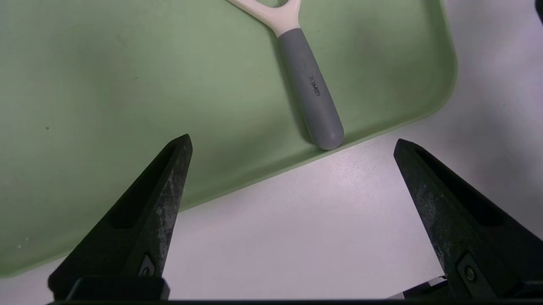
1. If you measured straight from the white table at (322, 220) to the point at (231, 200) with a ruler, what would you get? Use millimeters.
74 mm
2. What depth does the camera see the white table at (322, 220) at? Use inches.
8.6 in
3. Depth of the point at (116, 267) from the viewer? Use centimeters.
6.4 cm
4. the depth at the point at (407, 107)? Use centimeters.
21.0 cm
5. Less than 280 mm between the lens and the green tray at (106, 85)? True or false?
true
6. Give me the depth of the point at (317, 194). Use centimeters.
21.4 cm
